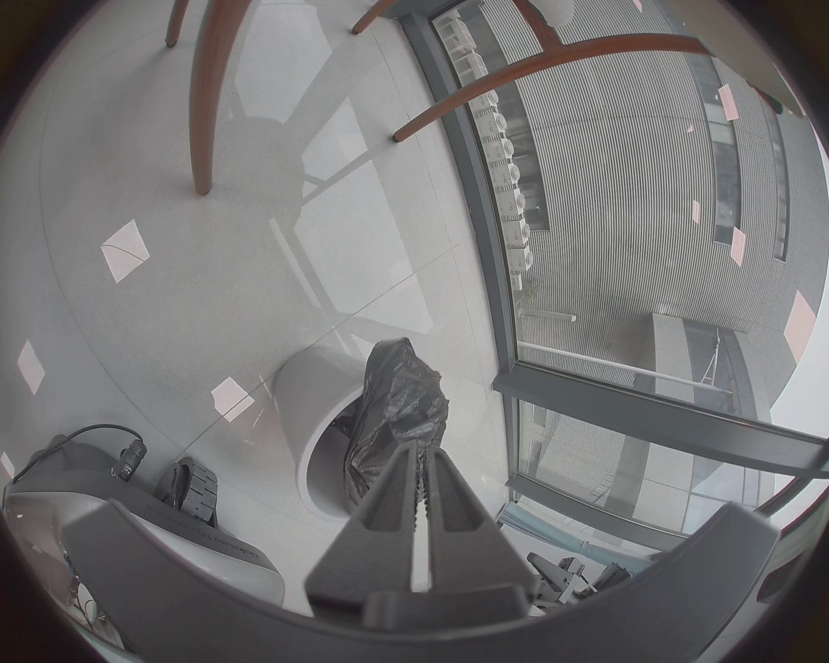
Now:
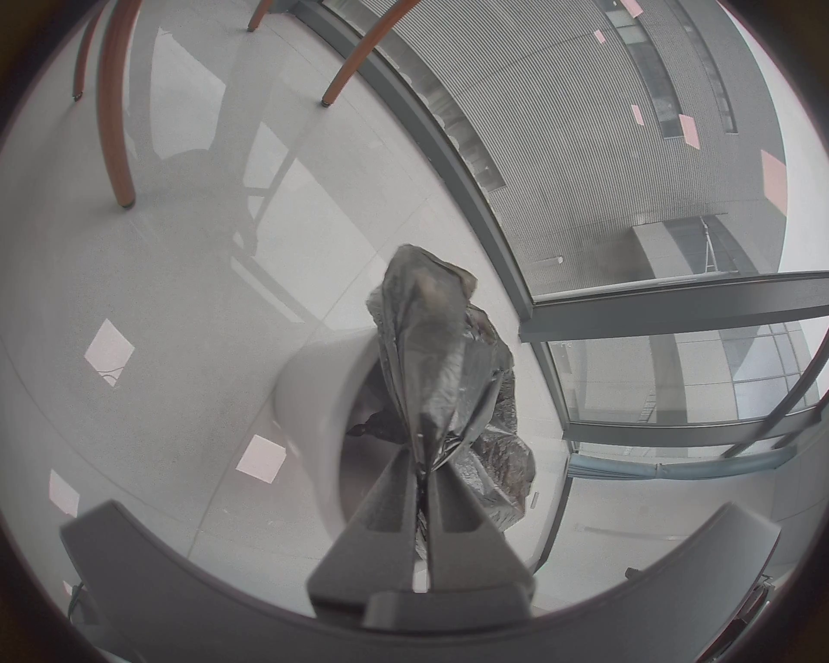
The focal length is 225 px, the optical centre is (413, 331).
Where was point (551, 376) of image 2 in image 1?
[512, 427]
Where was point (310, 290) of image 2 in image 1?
[328, 306]
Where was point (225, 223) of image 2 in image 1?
[279, 234]
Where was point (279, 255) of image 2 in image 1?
[314, 272]
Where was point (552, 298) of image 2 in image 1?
[539, 362]
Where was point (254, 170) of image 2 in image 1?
[315, 191]
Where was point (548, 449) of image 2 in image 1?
[490, 488]
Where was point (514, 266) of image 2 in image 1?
[511, 325]
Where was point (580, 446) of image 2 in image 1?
[521, 498]
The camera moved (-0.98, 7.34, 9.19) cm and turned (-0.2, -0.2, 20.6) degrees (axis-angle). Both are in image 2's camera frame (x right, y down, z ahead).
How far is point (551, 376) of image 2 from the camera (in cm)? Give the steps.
In image 1: (512, 427)
Lens distortion: too large to triangulate
Estimated depth ≈ 110.9 cm
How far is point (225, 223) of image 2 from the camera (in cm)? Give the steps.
In image 1: (279, 234)
Lens distortion: too large to triangulate
Estimated depth ≈ 23.1 cm
